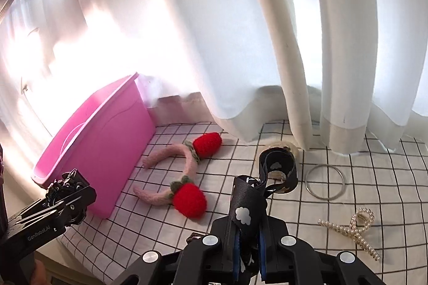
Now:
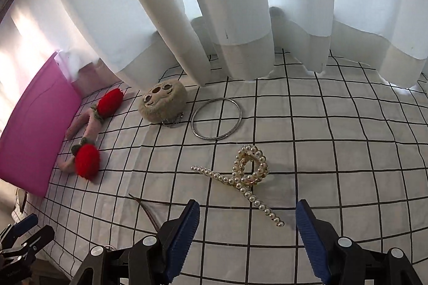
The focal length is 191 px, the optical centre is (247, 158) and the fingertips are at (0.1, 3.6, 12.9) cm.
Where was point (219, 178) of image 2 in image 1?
[340, 230]
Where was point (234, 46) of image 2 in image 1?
[345, 129]
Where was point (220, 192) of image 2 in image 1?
[335, 239]
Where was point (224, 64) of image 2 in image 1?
[327, 135]
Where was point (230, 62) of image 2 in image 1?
[335, 138]
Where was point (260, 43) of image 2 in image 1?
[362, 128]
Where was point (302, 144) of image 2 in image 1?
[385, 206]
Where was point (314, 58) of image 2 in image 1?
[391, 141]
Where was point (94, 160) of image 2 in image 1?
[204, 202]
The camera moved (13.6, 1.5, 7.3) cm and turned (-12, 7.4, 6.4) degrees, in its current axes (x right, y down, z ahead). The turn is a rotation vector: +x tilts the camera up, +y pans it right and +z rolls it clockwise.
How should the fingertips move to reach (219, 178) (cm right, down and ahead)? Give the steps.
Same point in image 1: (340, 230)
Lens distortion: too large to triangulate
Depth by eye ~ 18.2 cm
Right of the camera = (x - centre x) * depth / focal length = (219 - 247) * 18.2 / 191 = -2.7 cm
Down from the camera = (y - centre y) * depth / focal length = (178 - 158) * 18.2 / 191 = 1.9 cm
Offset = (right, down, depth) - fingertips = (-2.7, 1.9, 18.2) - (0.1, 3.6, 12.9) = (-2.8, -1.7, 5.3) cm
Between the fingers? no
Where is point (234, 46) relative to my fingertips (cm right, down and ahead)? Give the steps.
Same point in image 1: (345, 129)
Lens distortion: too large to triangulate
Depth by eye ~ 22.3 cm
Right of the camera ~ -1.8 cm
Down from the camera ~ -15.0 cm
Offset = (right, down, depth) - fingertips = (-1.8, -15.0, 22.3) - (0.1, 3.6, 12.9) = (-1.9, -18.6, 9.4) cm
Between the fingers? no
